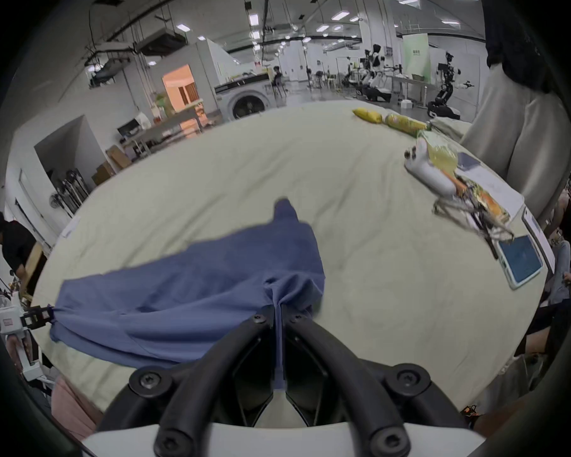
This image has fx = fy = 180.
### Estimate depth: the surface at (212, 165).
16.8in

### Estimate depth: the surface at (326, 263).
7.3in

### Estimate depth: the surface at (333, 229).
8.5in

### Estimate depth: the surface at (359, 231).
8.1in

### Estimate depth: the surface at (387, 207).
8.8in

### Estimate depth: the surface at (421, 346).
4.2in

